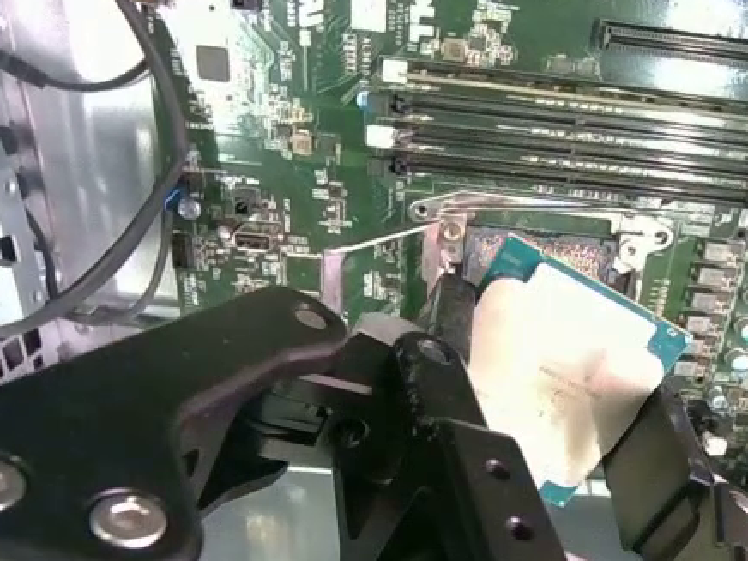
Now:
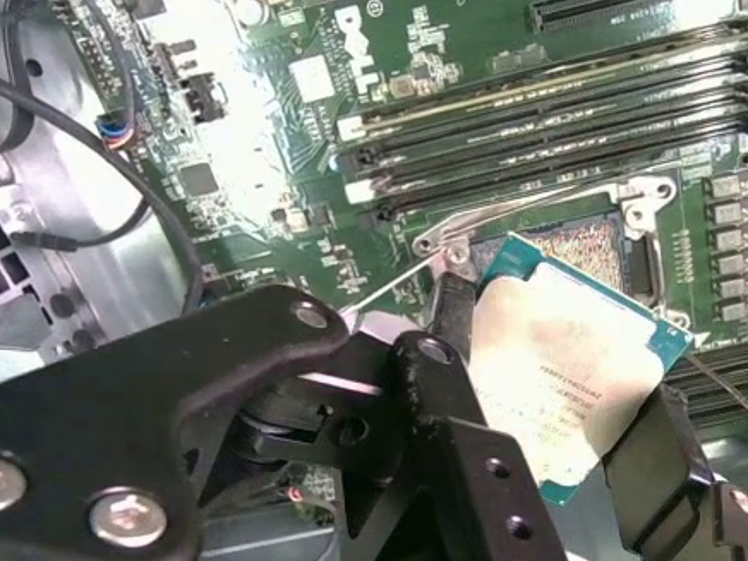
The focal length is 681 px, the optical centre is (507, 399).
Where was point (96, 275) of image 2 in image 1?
[57, 121]
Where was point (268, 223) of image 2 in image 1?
[270, 134]
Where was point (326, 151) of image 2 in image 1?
[356, 84]
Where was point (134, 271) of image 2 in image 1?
[102, 132]
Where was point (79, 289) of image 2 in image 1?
[32, 129]
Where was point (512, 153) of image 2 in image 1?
[536, 152]
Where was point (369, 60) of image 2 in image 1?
[430, 12]
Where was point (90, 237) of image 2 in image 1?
[64, 79]
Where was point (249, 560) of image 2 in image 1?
hidden
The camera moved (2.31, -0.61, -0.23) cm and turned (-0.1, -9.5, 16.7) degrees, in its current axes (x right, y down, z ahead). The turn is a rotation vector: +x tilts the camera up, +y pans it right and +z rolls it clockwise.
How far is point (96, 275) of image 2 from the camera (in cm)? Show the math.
Same point in image 1: (57, 121)
Lens distortion: small
Without the rotation = (57, 121) rotated by (0.1, 9.5, -16.7) degrees = (150, 258)
Disparity in x = 150 − 96 = 54 px
Pixels from centre = 150 − 507 = -357 px
Depth = (focal length × move right − pixels from centre × move ahead) / disparity = (681 × 2.31 − (-357) × (-0.23)) / 54 = (1573.11 − 82.11) / 54 = 1491 / 54 = 27.6 cm
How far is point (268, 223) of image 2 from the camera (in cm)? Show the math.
Same point in image 1: (270, 134)
Lens distortion: small
Without the rotation = (270, 134) rotated by (0.1, 9.5, -16.7) degrees = (327, 205)
Disparity in x = 327 − 268 = 59 px
Pixels from centre = 327 − 507 = -180 px
Depth = (focal length × move right − pixels from centre × move ahead) / disparity = (681 × 2.31 − (-180) × (-0.23)) / 59 = (1573.11 − 41.4) / 59 = 1531.71 / 59 = 26.0 cm
